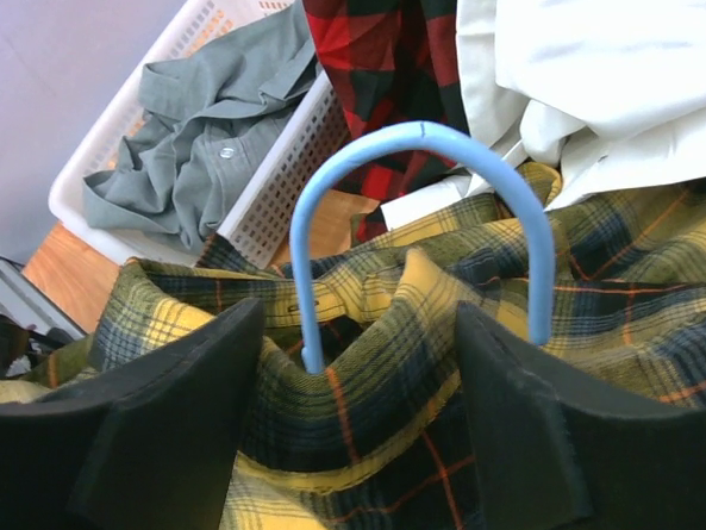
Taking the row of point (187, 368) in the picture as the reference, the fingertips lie above it.
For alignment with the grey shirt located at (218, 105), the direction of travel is left.
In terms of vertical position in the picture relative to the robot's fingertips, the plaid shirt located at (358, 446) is further down.
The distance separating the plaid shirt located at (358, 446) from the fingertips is 4.0 cm.
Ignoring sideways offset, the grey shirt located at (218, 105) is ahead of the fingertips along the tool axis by 29.8 cm.
